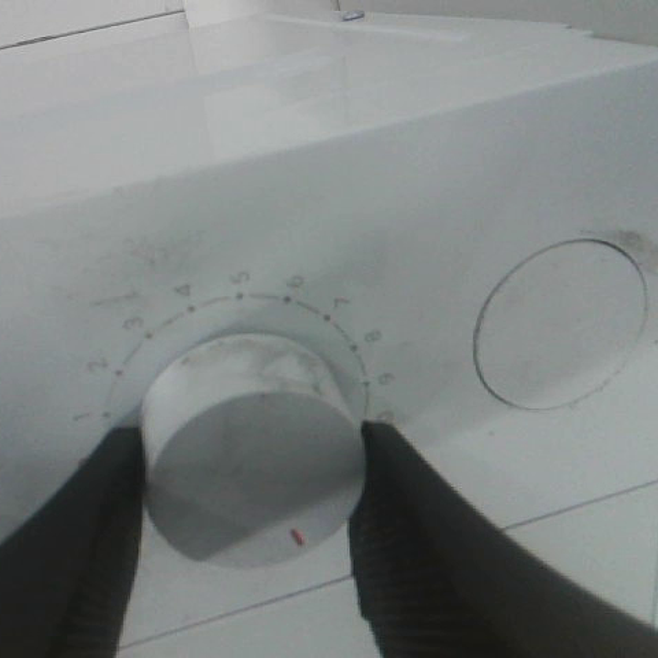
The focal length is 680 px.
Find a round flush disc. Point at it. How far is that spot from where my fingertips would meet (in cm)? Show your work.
Where the fingertips would meet: pixel (244, 481), depth ~ 12.0 cm
Round flush disc: pixel (561, 322), depth ~ 13.0 cm
Ahead = object depth - fingertip depth = 13.0 - 12.0 = 1.0 cm
Right of the fingertips ~ 6.0 cm
Down from the fingertips ~ -2.8 cm
Distance = sqrt(ahead**2 + right**2 + down**2) = sqrt(1.0**2 + 6.0**2 + (-2.8)**2) = 6.7 cm
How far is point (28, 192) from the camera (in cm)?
11.2
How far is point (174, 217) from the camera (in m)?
0.108
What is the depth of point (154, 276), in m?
0.111
